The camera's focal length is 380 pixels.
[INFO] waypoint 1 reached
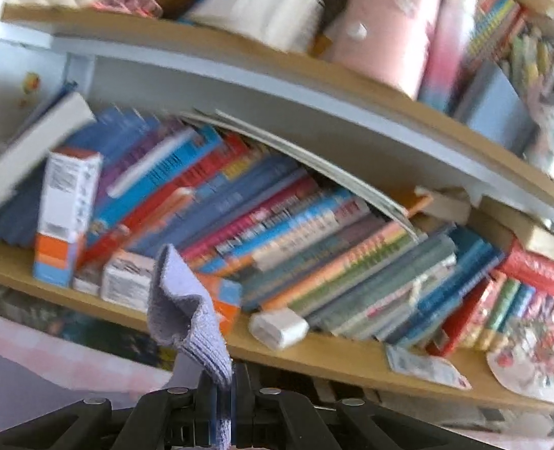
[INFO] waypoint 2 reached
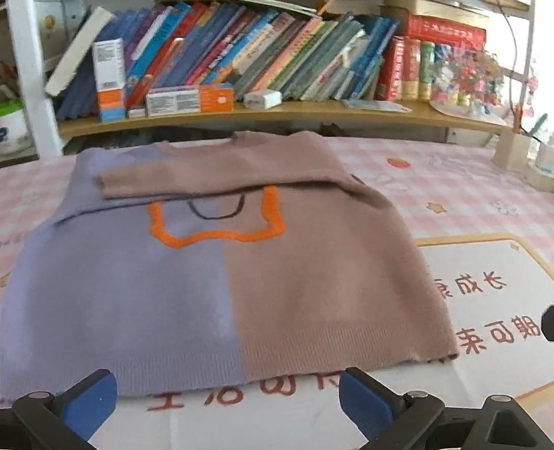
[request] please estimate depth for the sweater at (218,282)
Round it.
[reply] 12 in.
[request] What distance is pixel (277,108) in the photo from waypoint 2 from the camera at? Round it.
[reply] 25 in.
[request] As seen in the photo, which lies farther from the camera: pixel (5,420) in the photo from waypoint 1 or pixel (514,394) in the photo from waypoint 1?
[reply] Pixel (514,394) in the photo from waypoint 1.
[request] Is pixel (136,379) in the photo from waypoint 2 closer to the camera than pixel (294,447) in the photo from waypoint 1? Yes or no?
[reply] No.
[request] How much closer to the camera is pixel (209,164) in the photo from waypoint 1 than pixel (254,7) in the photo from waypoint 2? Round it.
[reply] 7 in.
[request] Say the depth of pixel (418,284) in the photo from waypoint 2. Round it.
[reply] 12 in.
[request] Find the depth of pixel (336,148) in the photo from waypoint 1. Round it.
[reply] 22 in.
